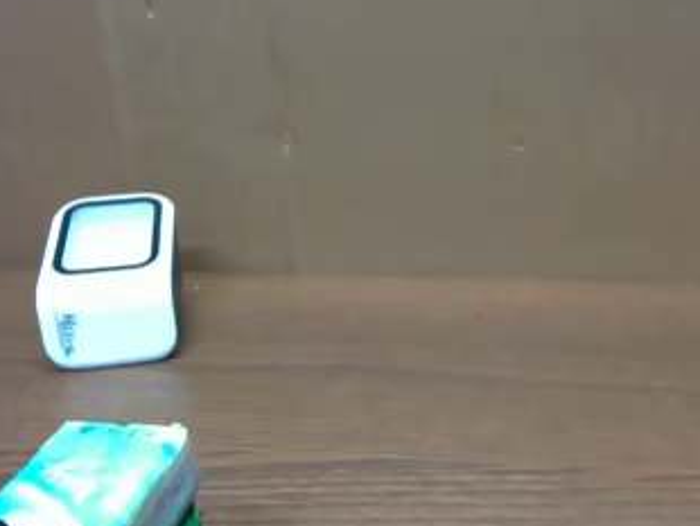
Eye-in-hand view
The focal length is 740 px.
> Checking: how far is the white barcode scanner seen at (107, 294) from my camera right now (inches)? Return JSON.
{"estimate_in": 19.3}
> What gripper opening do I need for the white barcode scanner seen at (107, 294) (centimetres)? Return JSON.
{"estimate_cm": 9.3}
